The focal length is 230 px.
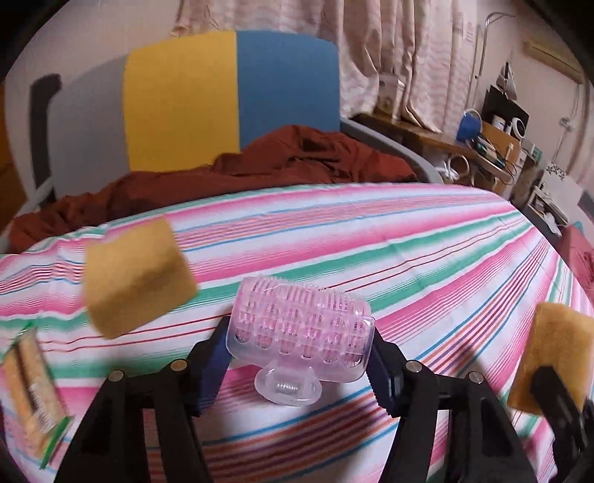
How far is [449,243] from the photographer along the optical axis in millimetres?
227

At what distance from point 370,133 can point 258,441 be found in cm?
76.9

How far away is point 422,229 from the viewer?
23.9 cm

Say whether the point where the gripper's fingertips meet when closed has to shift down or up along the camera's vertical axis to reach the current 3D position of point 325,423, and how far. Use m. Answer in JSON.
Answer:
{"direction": "down", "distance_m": 0.054}

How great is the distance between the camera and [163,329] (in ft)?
0.425

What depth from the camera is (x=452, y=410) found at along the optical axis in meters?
0.055

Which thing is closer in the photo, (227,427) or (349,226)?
(227,427)

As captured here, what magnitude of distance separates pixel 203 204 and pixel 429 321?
0.253 m

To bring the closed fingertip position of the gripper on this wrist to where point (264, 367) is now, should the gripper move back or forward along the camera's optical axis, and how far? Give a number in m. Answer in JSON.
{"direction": "back", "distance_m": 0.034}

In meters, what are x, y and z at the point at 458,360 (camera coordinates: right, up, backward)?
(0.123, -0.076, -0.127)

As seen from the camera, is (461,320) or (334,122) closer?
(461,320)

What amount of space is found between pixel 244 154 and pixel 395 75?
3.104 feet

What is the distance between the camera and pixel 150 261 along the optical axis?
0.366 ft

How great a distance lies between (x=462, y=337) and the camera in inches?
5.56

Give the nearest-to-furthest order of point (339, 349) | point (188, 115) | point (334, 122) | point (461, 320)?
1. point (339, 349)
2. point (461, 320)
3. point (188, 115)
4. point (334, 122)

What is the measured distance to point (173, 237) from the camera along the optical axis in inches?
4.88

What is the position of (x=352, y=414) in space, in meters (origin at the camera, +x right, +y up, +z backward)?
(0.032, -0.087, -0.105)

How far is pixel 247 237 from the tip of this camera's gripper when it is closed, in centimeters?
10.0

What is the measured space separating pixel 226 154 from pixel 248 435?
1.469ft

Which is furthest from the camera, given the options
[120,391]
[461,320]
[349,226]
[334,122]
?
[334,122]

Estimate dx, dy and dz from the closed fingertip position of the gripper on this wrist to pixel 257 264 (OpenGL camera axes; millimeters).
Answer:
(-29, 31, -50)

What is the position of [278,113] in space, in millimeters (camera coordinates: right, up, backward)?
(-55, 484, -643)

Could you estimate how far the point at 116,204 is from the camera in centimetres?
21.5

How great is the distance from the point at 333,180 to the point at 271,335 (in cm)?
39.2

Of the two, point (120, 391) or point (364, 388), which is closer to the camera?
point (120, 391)

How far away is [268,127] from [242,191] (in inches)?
20.48

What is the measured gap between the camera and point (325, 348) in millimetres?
92
